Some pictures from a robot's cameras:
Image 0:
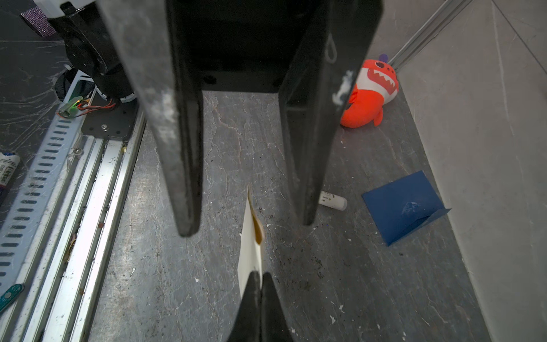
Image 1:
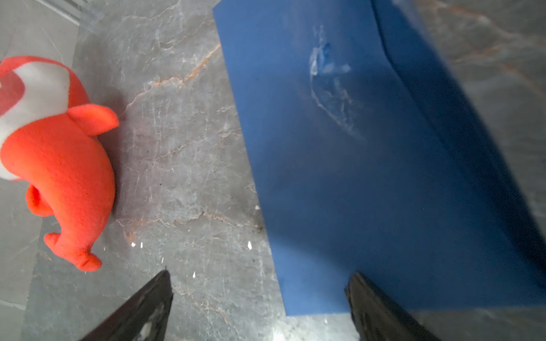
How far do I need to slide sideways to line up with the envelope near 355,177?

Right: 5.1 centimeters.

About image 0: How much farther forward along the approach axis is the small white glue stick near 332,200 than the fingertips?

25.0 centimeters.

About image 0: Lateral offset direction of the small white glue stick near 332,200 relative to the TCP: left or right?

Right.

